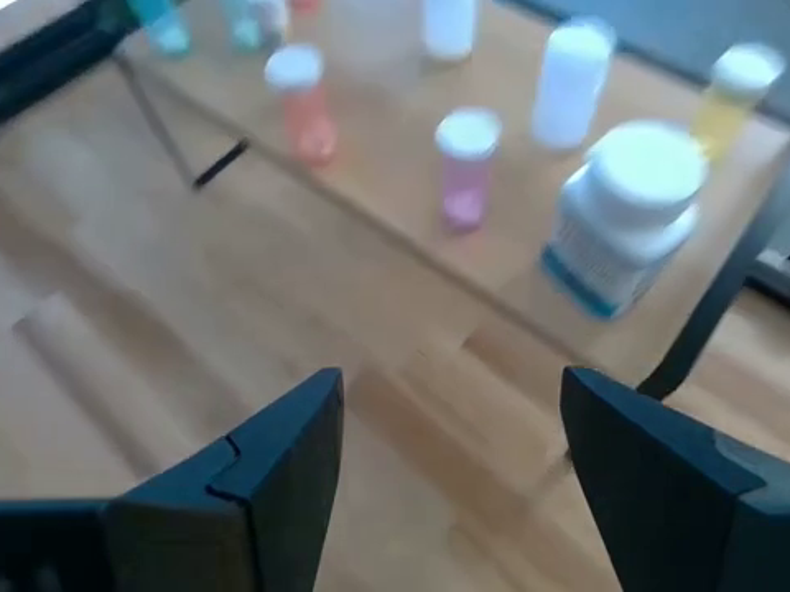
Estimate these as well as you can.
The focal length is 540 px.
1. If this photo were printed mirror-reversed across a two-page spread, which page would the plain white bottle at pixel (581, 43) be on, left or right?
left
2. Would swinging the camera left bring the plain white bottle at pixel (581, 43) closer to the middle of the image?
no
3. If we want the pink bottle at pixel (471, 129) and the yellow bottle at pixel (749, 66) less likely to touch, which way should the yellow bottle at pixel (749, 66) be nudged sideways in the picture, left or right?
right
4. Does nudging the pink bottle at pixel (471, 129) on its left side, as the camera sees it, move it farther or closer, relative to the yellow bottle at pixel (749, 66)?
closer
